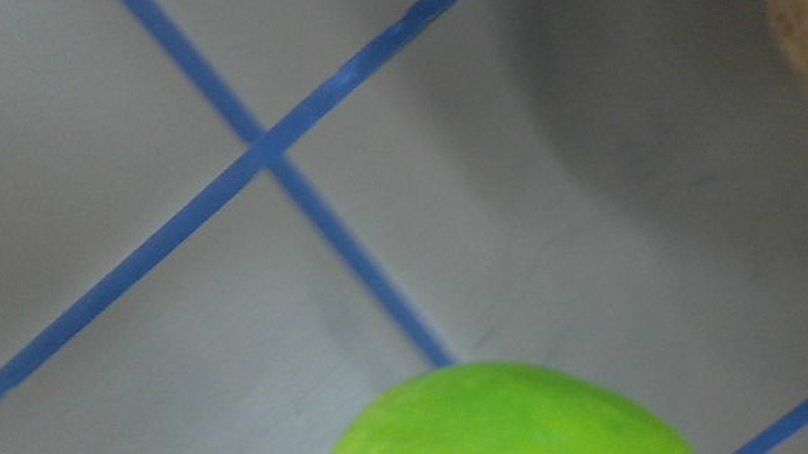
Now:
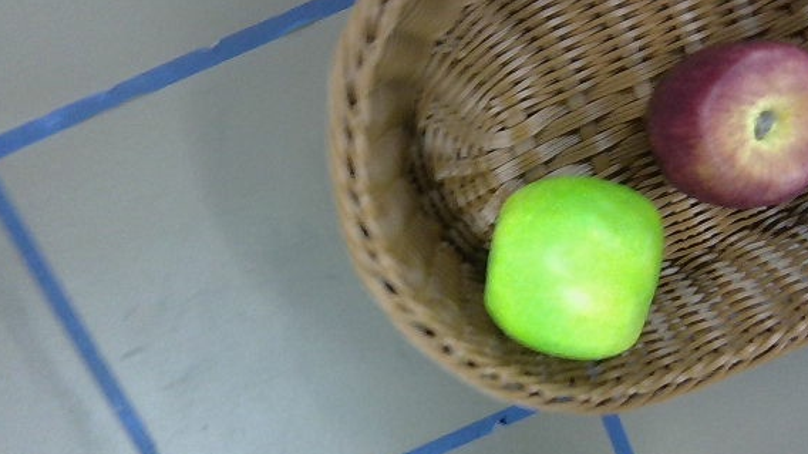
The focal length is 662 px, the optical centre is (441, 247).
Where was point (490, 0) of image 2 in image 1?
out of view
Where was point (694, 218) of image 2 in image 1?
out of view
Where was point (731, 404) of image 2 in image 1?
out of view
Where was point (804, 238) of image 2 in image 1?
out of view
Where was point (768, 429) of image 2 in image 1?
out of view
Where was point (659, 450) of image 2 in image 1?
out of view
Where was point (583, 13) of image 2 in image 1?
out of view
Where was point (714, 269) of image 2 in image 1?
out of view
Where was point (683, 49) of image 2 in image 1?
out of view
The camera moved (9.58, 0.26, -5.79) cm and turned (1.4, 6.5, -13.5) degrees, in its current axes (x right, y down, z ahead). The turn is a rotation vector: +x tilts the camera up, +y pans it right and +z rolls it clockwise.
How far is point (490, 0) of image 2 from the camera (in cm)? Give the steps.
In image 1: out of view, so can't triangulate
Depth ~ 32.3 cm
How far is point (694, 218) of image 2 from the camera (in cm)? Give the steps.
In image 1: out of view, so can't triangulate
Depth ~ 35.7 cm
